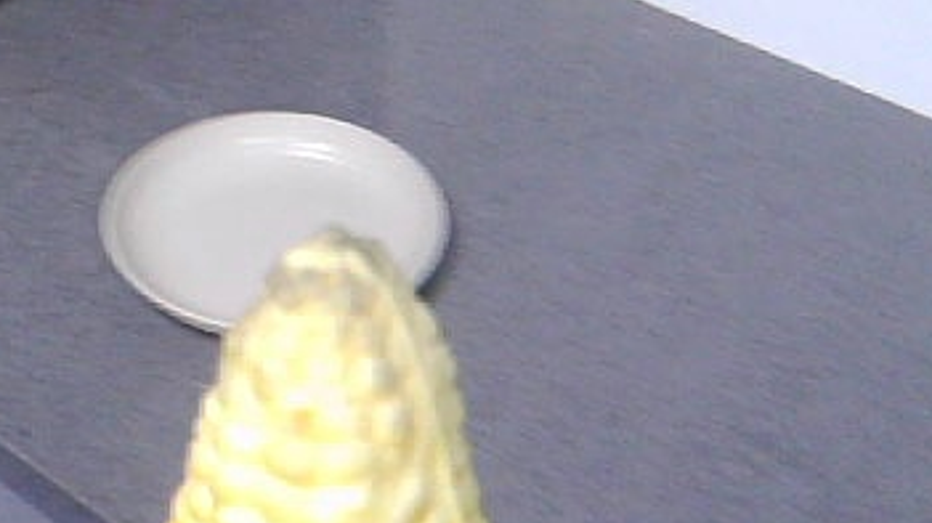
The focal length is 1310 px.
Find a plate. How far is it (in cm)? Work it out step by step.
Pixel: (203, 211)
Endpoints: (104, 249), (430, 176)
Span in pixels = sqrt((430 - 104)^2 + (249 - 176)^2) = 334 px
Actual span ≈ 20.6 cm
Distance = focal length * actual span / span in pixels = 1310 * 20.6 / 334 = 80.8 cm
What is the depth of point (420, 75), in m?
0.931
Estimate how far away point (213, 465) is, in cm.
10.6
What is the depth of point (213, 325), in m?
0.725
